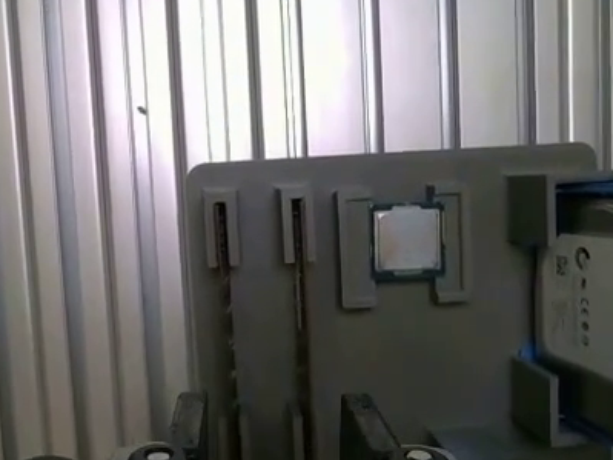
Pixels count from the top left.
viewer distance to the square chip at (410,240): 29 cm
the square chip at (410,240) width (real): 3 cm
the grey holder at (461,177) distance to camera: 30 cm
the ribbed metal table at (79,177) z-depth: 31 cm
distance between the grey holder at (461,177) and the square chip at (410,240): 4 cm
